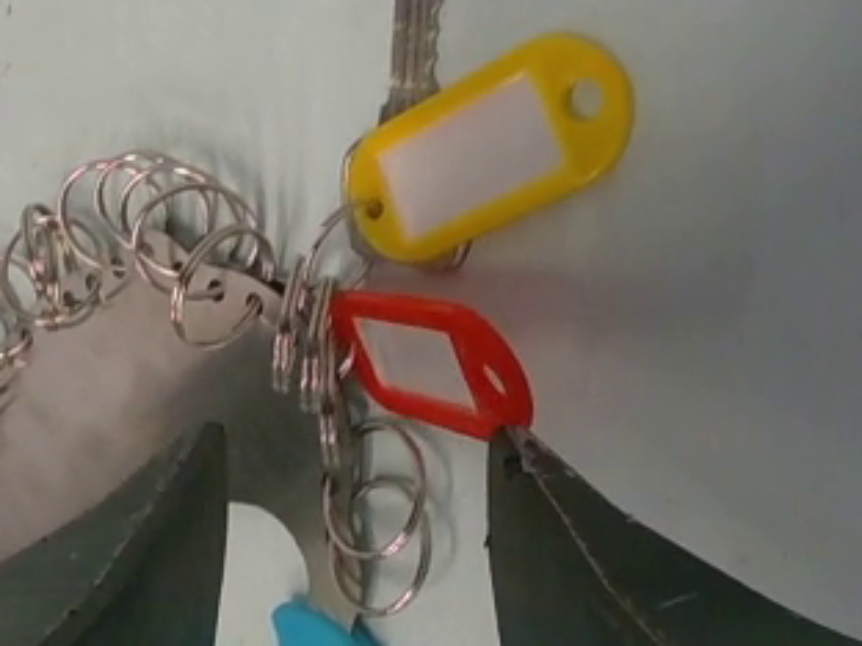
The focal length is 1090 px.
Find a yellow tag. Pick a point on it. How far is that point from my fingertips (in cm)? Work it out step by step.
Where the fingertips would meet: at (354, 444), depth ≈ 14.9 cm
Yellow tag: at (537, 122), depth ≈ 15.5 cm
Ahead = object depth - fingertip depth = 15.5 - 14.9 = 0.6 cm
Right of the fingertips ≈ 2.6 cm
Down from the fingertips ≈ -4.5 cm
Distance = √(ahead² + right² + down²) = √(0.6² + 2.6² + (-4.5)²) = 5.2 cm
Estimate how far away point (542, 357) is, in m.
0.164
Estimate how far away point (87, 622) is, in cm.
8.0
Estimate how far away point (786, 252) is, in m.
0.139
